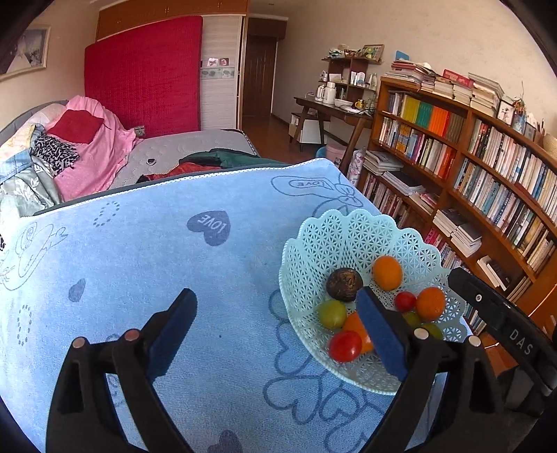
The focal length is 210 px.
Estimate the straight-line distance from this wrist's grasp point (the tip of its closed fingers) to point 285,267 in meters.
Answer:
0.06

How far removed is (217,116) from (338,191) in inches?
119.49

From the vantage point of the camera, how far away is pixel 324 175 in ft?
1.42

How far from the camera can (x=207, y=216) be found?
309mm

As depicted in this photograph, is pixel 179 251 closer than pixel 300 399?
No

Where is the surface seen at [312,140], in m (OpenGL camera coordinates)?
(0.482, 1.195, -2.650)

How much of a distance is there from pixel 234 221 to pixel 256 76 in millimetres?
5307

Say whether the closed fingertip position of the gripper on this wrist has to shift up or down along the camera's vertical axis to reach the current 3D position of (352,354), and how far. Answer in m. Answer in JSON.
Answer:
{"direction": "down", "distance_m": 0.060}

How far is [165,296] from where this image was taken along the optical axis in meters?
0.20

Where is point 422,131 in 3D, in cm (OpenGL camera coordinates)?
(97.3, 66.0, -107.3)

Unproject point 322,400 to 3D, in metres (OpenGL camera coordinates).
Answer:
(0.040, -0.147, -0.138)

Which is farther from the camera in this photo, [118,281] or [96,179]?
[96,179]

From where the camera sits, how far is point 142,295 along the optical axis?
0.20 metres

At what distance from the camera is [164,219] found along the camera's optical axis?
29.6cm

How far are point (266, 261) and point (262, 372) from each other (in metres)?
0.13

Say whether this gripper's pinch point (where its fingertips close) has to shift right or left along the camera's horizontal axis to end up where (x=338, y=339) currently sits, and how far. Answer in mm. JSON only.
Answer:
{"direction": "right", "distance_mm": 48}

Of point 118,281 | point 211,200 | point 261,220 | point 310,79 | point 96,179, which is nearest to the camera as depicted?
point 118,281

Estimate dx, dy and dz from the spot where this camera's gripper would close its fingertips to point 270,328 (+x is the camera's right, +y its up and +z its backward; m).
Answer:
(-0.005, -0.060, -0.062)

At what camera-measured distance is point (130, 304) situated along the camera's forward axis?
0.612ft

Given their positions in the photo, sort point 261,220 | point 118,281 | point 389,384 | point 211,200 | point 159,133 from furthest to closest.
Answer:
point 159,133 > point 211,200 > point 261,220 > point 118,281 > point 389,384

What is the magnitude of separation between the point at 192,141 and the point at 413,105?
1.77 meters

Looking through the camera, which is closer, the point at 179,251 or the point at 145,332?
the point at 145,332

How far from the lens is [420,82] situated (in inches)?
35.89

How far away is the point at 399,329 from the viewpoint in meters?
0.07

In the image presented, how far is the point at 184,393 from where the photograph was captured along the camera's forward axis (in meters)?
0.13

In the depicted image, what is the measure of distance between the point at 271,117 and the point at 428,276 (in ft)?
16.39

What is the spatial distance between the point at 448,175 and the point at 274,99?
4.63 meters
